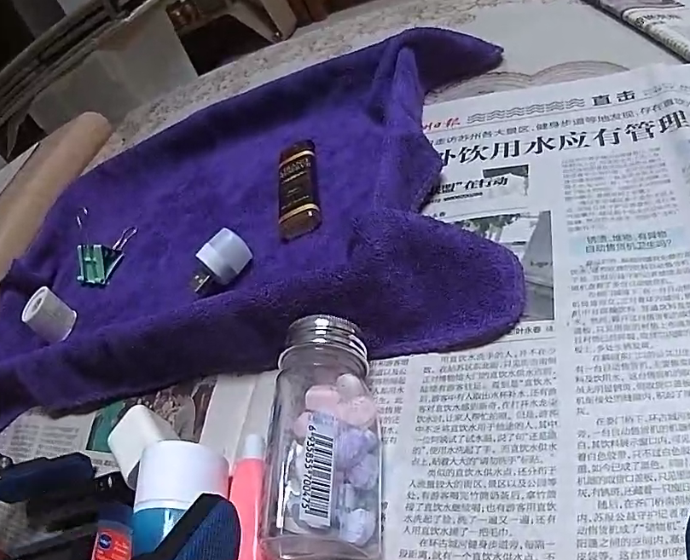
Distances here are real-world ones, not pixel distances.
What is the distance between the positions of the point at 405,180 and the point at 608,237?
9.0 centimetres

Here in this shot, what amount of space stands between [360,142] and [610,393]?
20.9 cm

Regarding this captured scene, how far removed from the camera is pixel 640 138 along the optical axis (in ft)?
0.721

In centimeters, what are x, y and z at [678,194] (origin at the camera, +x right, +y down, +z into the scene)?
(13.7, -4.1, 18.8)

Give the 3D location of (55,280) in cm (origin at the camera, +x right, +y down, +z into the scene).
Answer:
(-24.7, -0.7, 39.6)

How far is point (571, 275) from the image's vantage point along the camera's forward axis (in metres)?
0.187

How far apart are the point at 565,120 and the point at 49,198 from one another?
54.8 centimetres

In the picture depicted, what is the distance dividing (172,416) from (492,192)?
0.182 metres

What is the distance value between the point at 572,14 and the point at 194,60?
2283 millimetres

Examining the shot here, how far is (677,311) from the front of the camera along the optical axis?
0.515 ft

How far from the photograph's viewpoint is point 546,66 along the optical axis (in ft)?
0.982

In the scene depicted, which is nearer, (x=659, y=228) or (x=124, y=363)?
(x=659, y=228)

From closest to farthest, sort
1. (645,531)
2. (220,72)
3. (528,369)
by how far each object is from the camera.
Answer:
(645,531)
(528,369)
(220,72)

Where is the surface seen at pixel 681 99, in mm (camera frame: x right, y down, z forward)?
(166, -101, 220)

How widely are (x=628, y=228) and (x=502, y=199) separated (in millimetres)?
60

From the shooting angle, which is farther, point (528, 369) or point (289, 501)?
point (528, 369)

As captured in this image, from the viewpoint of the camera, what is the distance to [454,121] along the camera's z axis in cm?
29.2

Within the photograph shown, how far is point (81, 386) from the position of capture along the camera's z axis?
0.843 ft

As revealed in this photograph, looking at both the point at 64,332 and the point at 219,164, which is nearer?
the point at 64,332

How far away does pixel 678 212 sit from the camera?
0.183m

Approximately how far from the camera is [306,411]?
16.0cm

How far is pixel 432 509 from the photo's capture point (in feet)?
0.501

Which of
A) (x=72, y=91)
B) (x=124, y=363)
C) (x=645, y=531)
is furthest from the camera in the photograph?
(x=72, y=91)
